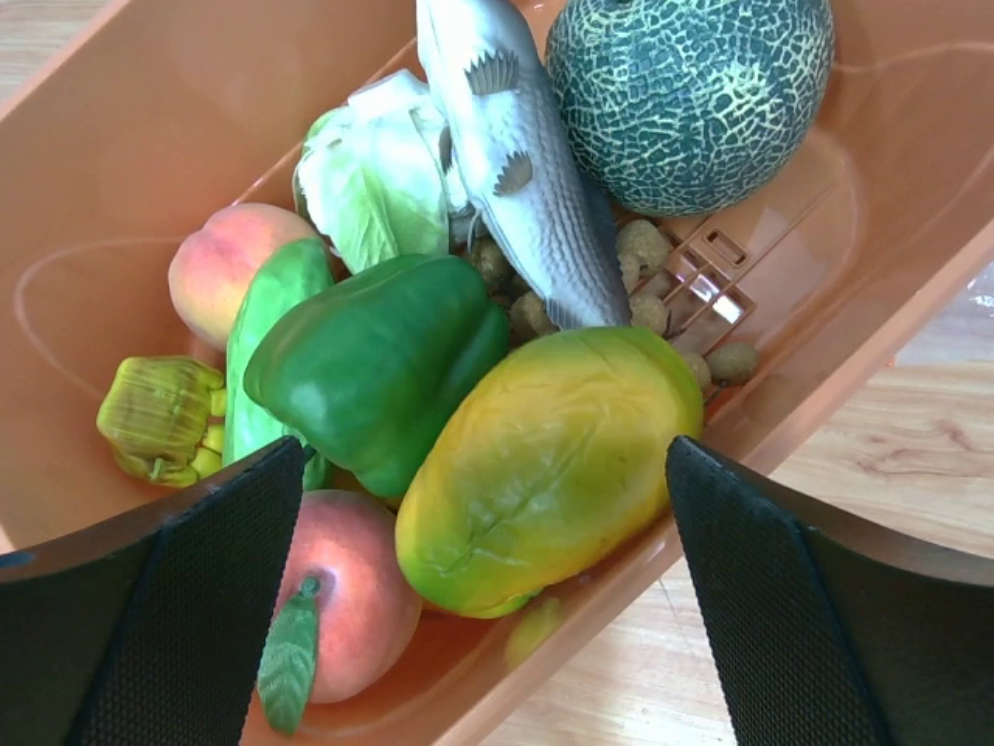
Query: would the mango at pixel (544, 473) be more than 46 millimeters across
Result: yes
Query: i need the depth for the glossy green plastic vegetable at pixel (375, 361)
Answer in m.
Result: 0.192 meters, roughly.
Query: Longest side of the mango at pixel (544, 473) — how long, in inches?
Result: Approximately 4.2 inches.
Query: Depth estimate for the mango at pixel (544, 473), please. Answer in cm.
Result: The depth is 15.6 centimeters.
